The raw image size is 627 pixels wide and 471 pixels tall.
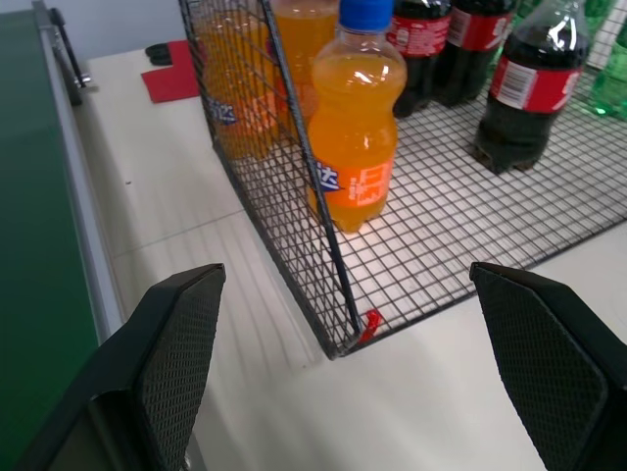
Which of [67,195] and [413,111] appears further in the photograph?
[413,111]

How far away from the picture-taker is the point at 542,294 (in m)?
0.073

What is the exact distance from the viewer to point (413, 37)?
1.102 ft

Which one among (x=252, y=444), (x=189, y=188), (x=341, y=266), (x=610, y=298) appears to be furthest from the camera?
(x=189, y=188)

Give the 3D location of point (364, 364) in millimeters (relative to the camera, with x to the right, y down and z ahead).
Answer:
(30, 77, 233)

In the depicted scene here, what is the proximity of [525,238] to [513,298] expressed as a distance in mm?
249

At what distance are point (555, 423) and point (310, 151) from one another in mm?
110

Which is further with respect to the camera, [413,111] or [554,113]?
[413,111]

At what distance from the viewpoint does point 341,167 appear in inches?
9.69

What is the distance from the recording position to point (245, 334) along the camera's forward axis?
25.0cm

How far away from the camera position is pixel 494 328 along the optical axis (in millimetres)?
91

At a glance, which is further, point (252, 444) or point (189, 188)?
point (189, 188)

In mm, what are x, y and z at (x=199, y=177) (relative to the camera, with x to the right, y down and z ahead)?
(-105, -55, 348)

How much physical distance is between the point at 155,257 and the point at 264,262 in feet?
0.278

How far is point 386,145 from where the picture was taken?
0.807ft

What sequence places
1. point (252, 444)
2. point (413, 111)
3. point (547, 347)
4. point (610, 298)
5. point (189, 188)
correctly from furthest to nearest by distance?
1. point (413, 111)
2. point (189, 188)
3. point (610, 298)
4. point (252, 444)
5. point (547, 347)

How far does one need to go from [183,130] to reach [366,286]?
26.0cm

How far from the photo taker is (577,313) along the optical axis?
68mm

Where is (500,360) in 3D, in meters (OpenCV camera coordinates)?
(0.043, 0.029, 0.089)

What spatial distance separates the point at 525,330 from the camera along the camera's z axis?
77 mm

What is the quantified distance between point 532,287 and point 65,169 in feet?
0.858

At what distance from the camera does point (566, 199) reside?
329 mm

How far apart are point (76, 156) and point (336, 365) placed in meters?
0.216
